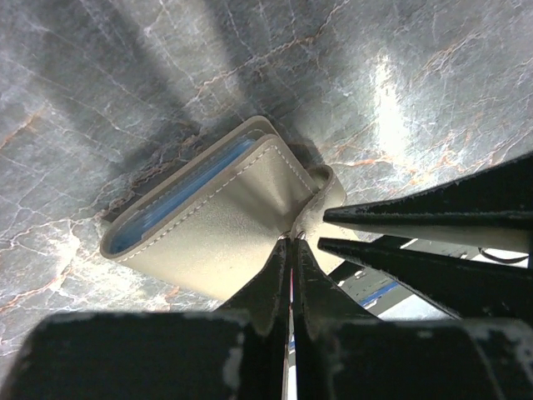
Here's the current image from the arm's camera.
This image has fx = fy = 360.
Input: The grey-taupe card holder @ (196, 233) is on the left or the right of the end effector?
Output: left
